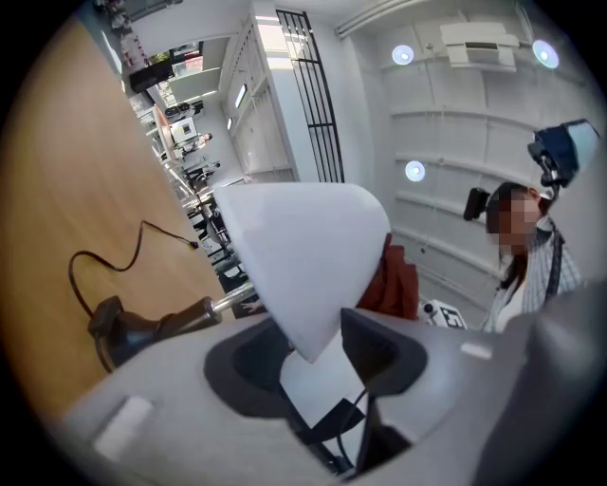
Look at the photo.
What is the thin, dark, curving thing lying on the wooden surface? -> A cable
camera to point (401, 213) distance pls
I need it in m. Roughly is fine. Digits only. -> 4.3
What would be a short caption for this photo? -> Gripper's fisheye view of a workspace
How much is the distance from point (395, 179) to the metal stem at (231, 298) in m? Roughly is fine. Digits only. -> 5.2
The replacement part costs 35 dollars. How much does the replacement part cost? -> 35 dollars
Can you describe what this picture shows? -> A tilted fisheye view from a gripper shows a smooth white object in front of its dark jaws, with a wooden surface on the left and a person in a bright room on the right.
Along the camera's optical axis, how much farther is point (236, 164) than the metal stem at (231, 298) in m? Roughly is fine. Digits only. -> 5.0
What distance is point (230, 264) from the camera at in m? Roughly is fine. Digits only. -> 3.3
